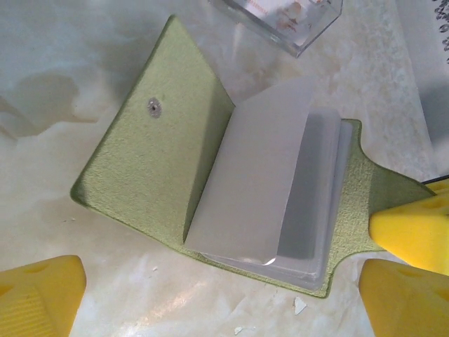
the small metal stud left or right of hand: Left
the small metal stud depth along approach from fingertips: 2.3 inches
